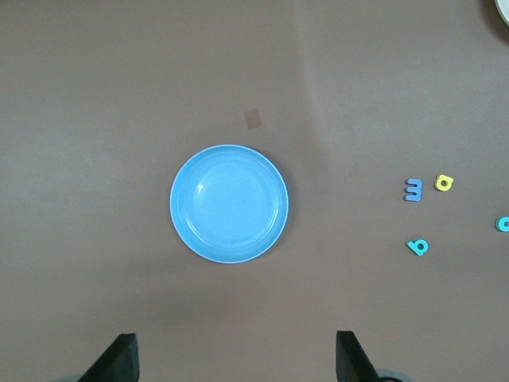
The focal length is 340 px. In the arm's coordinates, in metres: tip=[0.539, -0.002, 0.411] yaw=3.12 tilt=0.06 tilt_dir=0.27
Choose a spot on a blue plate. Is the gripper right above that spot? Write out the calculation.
Blue plate: pixel (228, 192)
Going straight down, the gripper lands at: (268, 222)
Error right in the picture ≈ -0.065 m
Error up in the picture ≈ 0.052 m
Picture right, in the arm's axes = (cos(yaw), sin(yaw)) = (cos(3.12), sin(3.12)) = (-1.000, 0.022)
Picture up, in the arm's axes = (-sin(yaw), cos(yaw)) = (-0.022, -1.000)
Move = error right × picture right + error up × picture up = -0.065 × (-1.000, 0.022) + 0.052 × (-0.022, -1.000) = (0.064, -0.053) m
Target = tip + move = (0.539, -0.002) + (0.064, -0.053) = (0.603, -0.055) m
Distance to move = √(0.064² + (-0.053)²) = 0.083 m
Lined up (within 0.02 m)? 0.083 ≥ 0.02, so no
